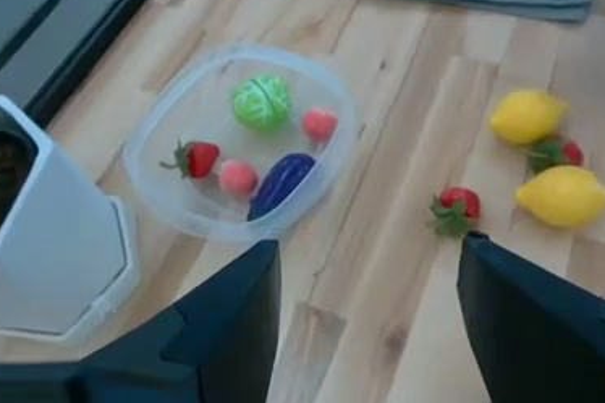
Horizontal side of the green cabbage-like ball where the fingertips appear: right
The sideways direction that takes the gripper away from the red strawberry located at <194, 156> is right.
